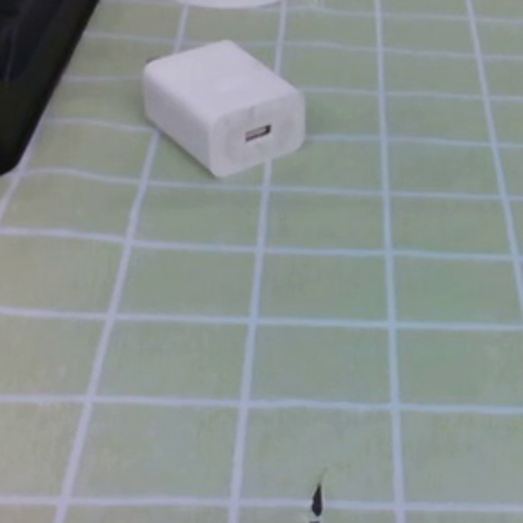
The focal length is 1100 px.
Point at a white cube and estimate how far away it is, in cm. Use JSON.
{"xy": [213, 97], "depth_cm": 44.7}
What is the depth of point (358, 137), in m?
0.486
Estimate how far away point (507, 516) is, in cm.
32.8
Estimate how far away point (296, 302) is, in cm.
39.6
